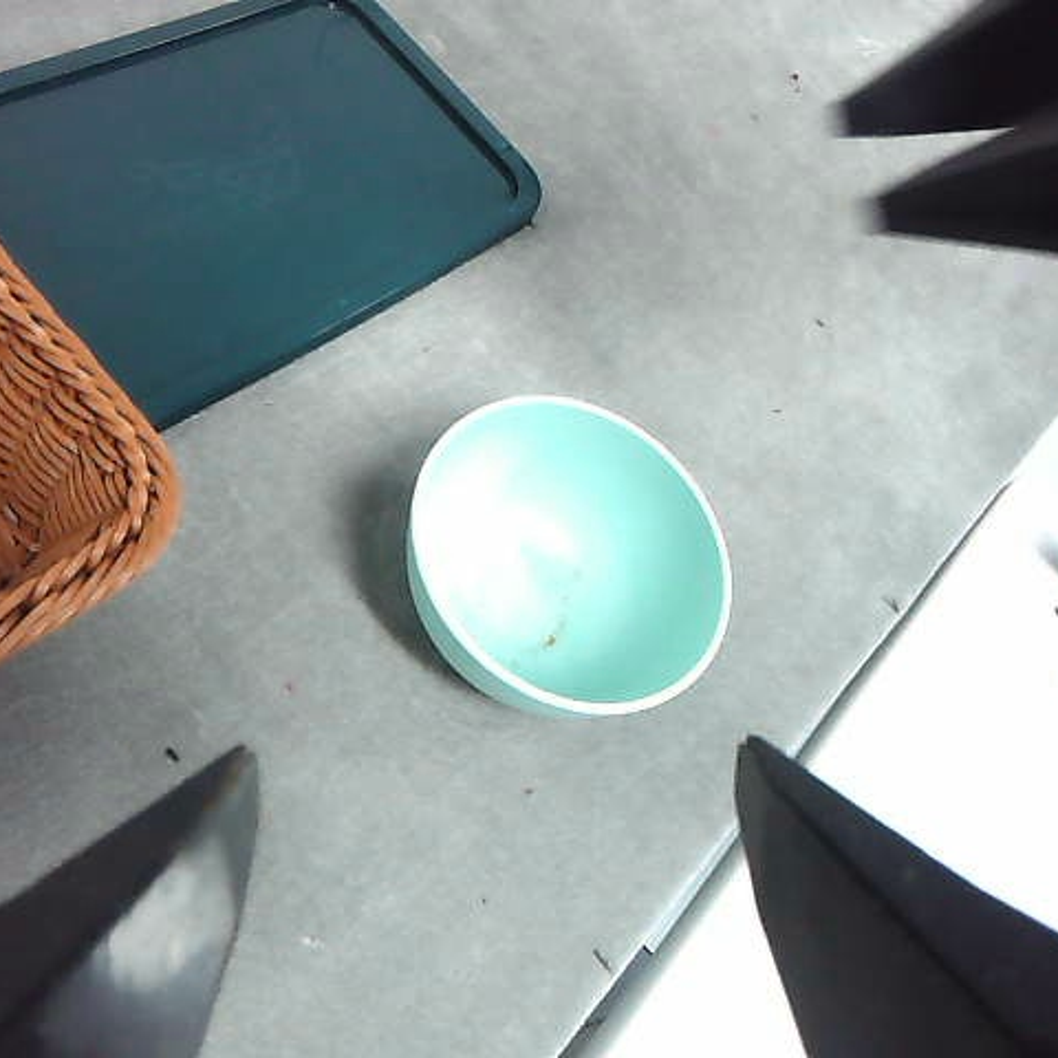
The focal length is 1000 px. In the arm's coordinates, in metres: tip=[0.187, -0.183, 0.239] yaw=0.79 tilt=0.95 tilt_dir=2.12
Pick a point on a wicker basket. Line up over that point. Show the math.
Wicker basket: pixel (31, 483)
Spot straight below the gripper: (282, 998)
Gap right in the image ≈ -0.098 m
Gap up in the image ≈ 0.142 m
Image right, in the arm's axes = (cos(yaw), sin(yaw)) = (cos(0.79), sin(0.79)) = (0.704, 0.710)
Image up, in the arm's axes = (-sin(yaw), cos(yaw)) = (-0.710, 0.704)
Move = gap right * image right + gap up * image up = -0.098 * (0.704, 0.710) + 0.142 * (-0.710, 0.704) = (-0.170, 0.030) m
Goal = tip + move = (0.187, -0.183) + (-0.170, 0.030) = (0.017, -0.153) m
Length of the move = sqrt((-0.170)^2 + 0.030^2) = 0.173 m
Lined up already (within 0.02 m)? 0.173 >= 0.02, so no
